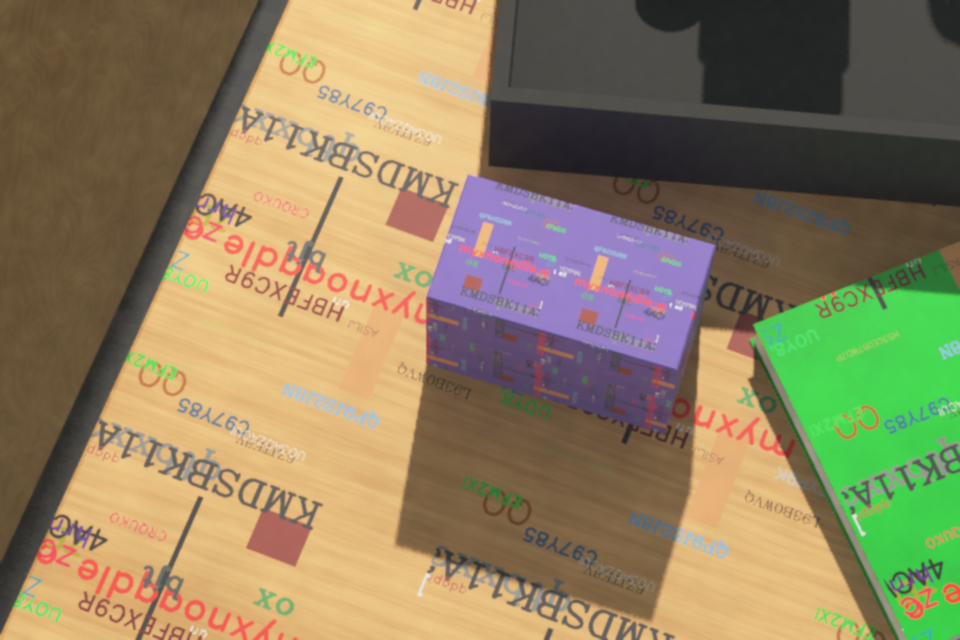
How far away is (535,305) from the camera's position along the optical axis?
4.835 feet

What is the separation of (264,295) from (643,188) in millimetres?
187

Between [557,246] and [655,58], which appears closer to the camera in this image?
[557,246]

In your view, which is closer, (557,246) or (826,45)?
(557,246)

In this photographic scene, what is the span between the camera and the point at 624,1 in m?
1.620

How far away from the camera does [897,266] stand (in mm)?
1575

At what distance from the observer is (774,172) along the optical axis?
1.568 metres

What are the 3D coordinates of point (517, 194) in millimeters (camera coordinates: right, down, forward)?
(17, -56, 1493)

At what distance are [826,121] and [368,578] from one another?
0.965 ft

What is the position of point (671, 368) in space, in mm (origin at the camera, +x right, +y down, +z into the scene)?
(84, 21, 1464)

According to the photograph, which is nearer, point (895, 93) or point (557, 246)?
point (557, 246)

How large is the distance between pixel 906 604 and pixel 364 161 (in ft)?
1.092

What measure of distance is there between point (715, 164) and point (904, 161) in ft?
0.291

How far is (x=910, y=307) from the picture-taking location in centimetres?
154.6

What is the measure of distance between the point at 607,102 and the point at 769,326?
0.129 m

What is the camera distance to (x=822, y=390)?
153.0 cm

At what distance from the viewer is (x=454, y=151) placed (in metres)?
1.593

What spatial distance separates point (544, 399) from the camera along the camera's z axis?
154.9 centimetres

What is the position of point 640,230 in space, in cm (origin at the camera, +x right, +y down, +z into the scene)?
(7.1, -4.0, 148.7)

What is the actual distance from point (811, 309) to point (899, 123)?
9.6 centimetres

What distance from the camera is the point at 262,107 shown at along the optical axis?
1600 millimetres
